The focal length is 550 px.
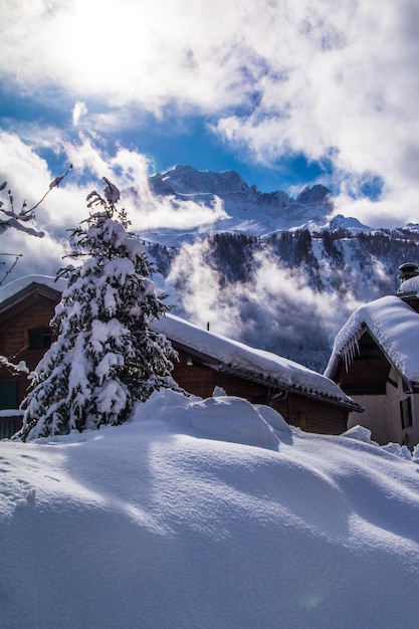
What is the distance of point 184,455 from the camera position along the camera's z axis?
4.18 m

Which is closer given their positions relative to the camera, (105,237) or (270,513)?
(270,513)

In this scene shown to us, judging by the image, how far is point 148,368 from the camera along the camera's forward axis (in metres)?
10.9

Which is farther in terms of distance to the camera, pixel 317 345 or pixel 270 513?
pixel 317 345

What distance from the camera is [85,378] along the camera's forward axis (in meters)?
9.85

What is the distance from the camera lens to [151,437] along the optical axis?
16.1 ft

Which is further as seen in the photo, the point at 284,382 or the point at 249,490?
the point at 284,382

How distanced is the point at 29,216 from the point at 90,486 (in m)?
2.24

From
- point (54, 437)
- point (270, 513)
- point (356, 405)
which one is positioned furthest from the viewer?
point (356, 405)

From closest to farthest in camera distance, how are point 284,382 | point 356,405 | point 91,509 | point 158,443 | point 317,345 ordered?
1. point 91,509
2. point 158,443
3. point 284,382
4. point 356,405
5. point 317,345

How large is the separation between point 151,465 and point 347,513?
152cm

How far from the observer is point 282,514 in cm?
363

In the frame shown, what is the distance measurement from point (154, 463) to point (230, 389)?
1226 cm

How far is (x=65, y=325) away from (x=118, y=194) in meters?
2.93

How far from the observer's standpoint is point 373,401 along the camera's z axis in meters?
22.4

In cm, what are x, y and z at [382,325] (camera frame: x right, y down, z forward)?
(570, 35, 1823)

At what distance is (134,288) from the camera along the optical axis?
35.2 feet

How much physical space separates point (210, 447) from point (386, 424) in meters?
18.3

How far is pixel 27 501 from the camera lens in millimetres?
2928

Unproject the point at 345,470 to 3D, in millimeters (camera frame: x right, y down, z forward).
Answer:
(1255, 1446, 5117)

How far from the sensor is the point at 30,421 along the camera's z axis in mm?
10766

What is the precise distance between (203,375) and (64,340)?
18.5ft

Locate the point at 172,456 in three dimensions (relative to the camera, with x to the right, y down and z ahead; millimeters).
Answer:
(-278, 1064, 4137)
